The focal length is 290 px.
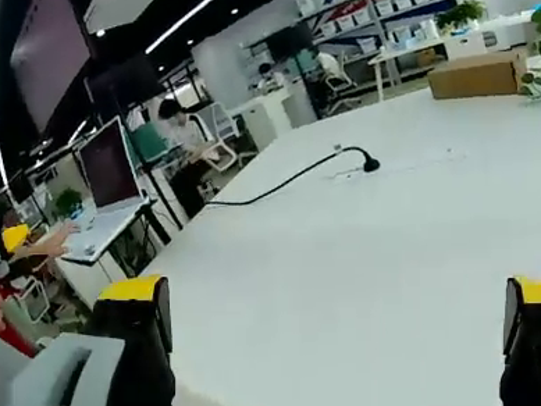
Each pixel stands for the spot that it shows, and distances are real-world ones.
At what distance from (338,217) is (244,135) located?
3953 millimetres

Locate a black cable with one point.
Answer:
(291, 181)

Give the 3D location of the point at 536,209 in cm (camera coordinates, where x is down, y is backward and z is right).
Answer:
(2.5, -26.1, 32.9)

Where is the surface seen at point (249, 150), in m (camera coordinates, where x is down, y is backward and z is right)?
(-0.776, -4.393, -0.322)

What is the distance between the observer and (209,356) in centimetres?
36.1

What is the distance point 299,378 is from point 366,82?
19.108ft

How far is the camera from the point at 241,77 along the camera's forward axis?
639.6 centimetres

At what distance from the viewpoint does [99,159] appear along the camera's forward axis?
0.862 metres

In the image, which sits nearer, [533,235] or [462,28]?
[533,235]

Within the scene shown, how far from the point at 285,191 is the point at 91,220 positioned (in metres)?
0.773

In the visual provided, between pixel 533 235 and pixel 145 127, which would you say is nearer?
pixel 533 235

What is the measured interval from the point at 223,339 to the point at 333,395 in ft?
0.612

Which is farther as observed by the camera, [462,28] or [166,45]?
[166,45]

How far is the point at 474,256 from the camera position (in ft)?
0.912

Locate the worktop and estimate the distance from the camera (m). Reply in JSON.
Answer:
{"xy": [427, 244], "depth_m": 0.342}

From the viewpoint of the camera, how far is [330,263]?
0.416m

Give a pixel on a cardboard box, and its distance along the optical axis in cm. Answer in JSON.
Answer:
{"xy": [473, 75], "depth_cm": 61.3}

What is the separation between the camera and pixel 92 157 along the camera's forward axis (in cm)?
89.2

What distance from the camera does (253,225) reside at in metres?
0.645

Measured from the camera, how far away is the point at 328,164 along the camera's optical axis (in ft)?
2.440
